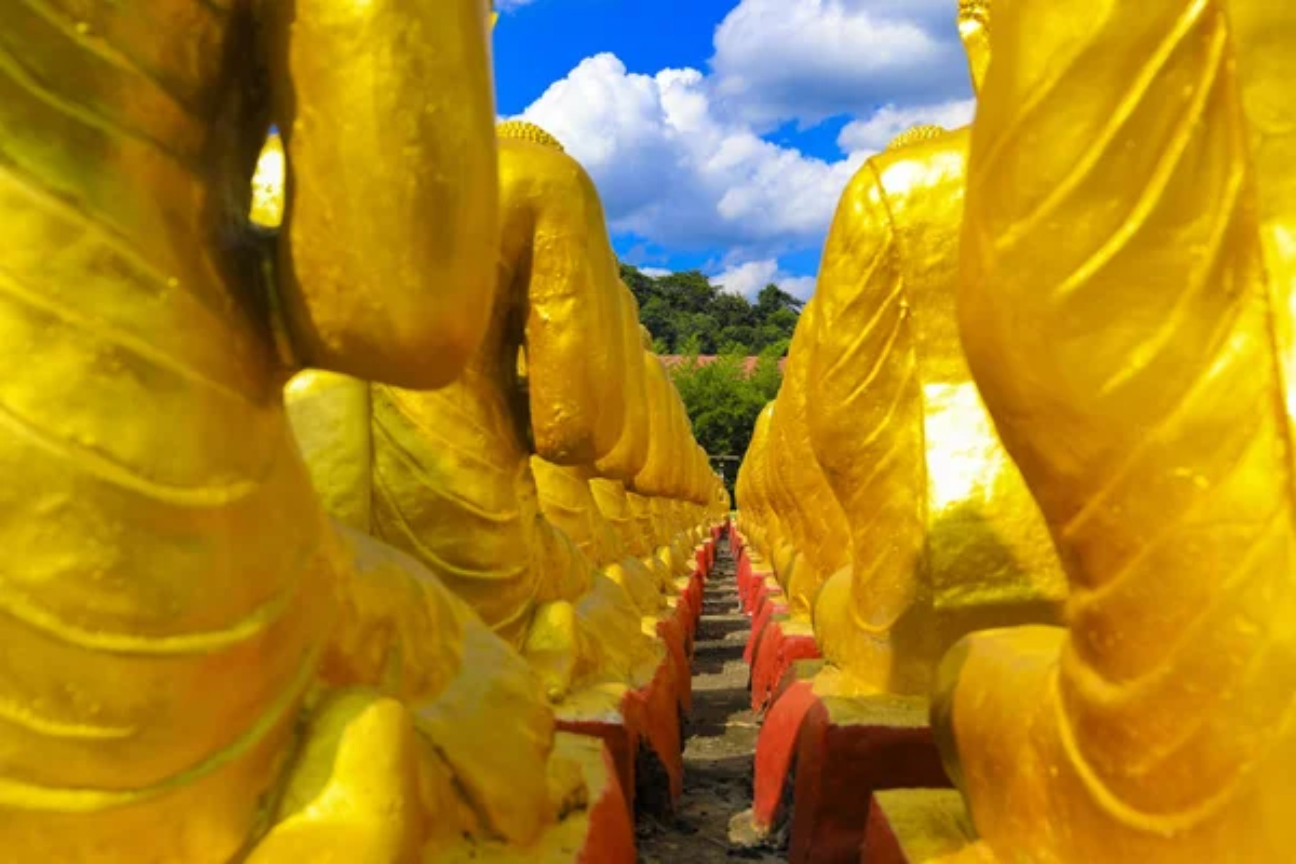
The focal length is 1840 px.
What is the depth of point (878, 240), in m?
4.507
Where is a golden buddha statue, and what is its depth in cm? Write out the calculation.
Pixel: (495, 435)
Endpoints: (521, 124), (551, 698)
Apparent span = √((551 - 521)² + (698 - 124)²) = 575 px
True span ≈ 145.0 cm
Depth = focal length · true span / apparent span = 1840 · 145.0 / 575 = 464.0 cm
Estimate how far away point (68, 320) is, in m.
3.122
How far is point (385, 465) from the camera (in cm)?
452.0
